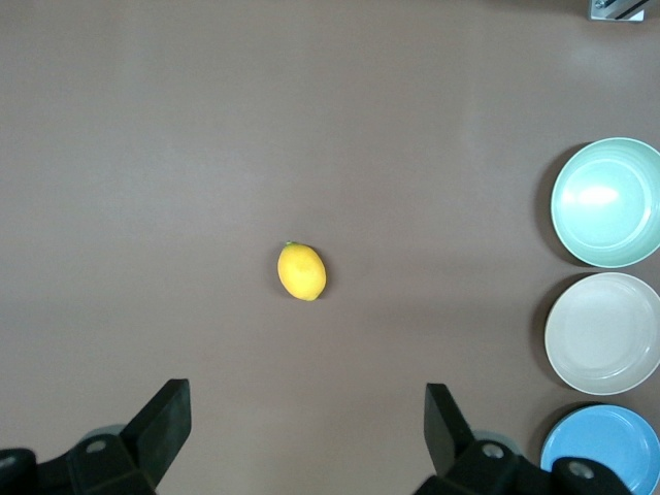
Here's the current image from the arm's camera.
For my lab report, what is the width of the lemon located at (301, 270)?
68 millimeters
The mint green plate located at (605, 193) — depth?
622 millimeters
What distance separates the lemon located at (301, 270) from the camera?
578 millimeters
